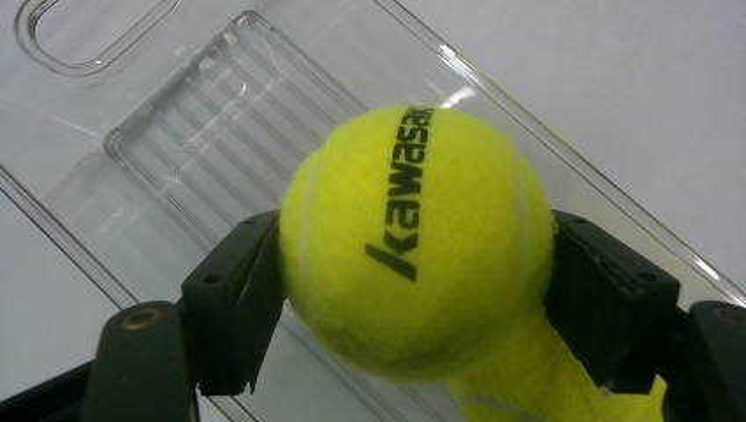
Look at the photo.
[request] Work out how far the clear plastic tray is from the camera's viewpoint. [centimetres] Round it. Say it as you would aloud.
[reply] seventeen centimetres
